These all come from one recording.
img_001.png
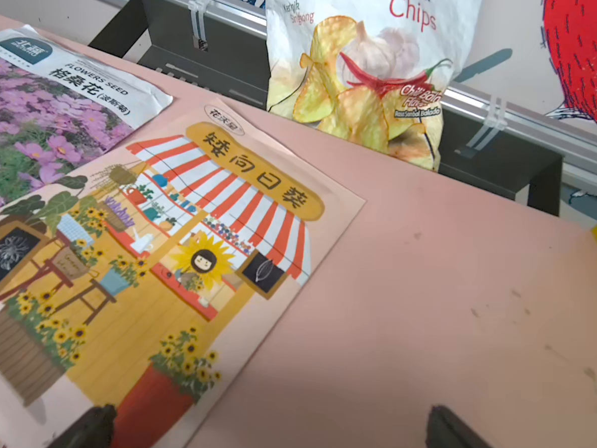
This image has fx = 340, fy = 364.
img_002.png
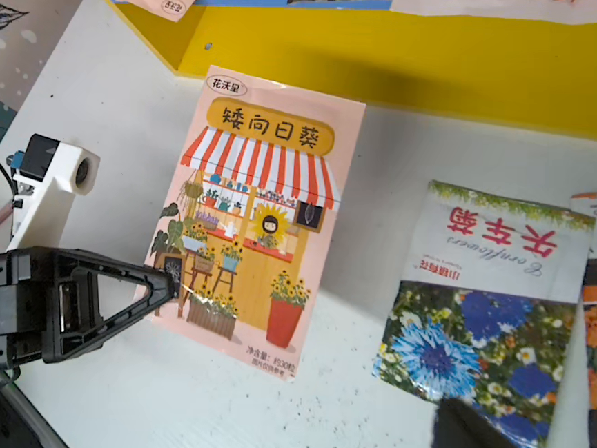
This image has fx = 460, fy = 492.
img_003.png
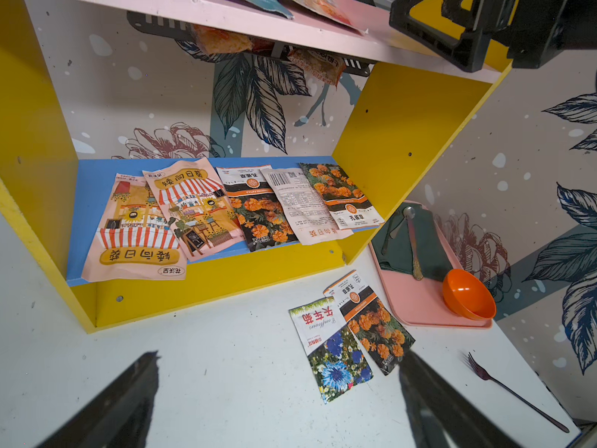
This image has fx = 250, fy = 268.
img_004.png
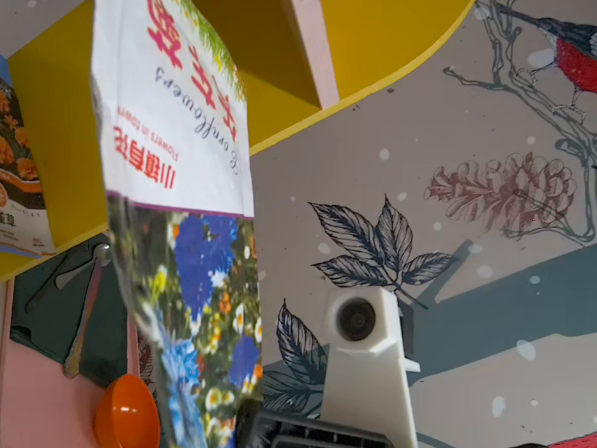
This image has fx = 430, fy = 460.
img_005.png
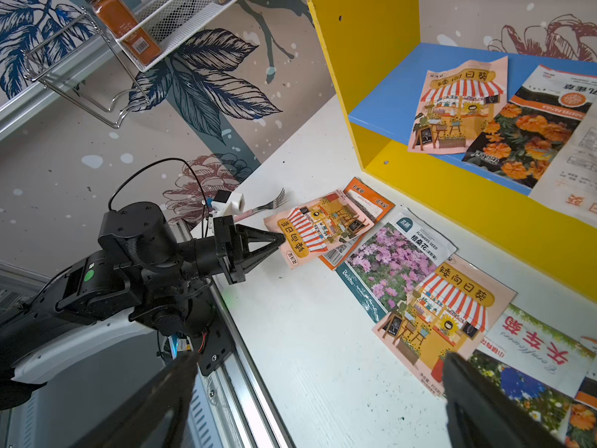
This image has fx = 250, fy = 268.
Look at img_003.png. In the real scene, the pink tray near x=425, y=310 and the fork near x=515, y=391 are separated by 20 centimeters, point to point.
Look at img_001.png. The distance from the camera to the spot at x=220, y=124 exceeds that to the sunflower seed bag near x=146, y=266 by 8 centimeters.
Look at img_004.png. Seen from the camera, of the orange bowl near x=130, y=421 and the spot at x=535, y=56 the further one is the spot at x=535, y=56.
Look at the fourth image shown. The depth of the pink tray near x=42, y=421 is 42 centimeters.
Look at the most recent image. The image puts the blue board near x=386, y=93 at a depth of 42 centimeters.
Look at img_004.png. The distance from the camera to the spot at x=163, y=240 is 10 centimeters.
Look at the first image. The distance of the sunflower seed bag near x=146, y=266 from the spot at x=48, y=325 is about 4 centimeters.
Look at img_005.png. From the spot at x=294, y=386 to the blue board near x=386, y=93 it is 48 centimeters.
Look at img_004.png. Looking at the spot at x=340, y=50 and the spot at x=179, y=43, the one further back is the spot at x=340, y=50.
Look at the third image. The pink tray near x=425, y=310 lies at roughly 60 centimeters from the camera.
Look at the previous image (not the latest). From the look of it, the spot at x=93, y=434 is 50 centimeters from the camera.
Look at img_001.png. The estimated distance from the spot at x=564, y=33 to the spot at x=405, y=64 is 17 centimeters.
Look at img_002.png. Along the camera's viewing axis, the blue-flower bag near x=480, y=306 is 37 centimeters out.
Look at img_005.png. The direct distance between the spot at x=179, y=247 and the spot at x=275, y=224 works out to 15 centimeters.
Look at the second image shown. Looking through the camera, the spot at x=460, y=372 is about 36 centimeters away.
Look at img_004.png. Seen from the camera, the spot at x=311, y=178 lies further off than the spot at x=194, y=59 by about 62 centimeters.
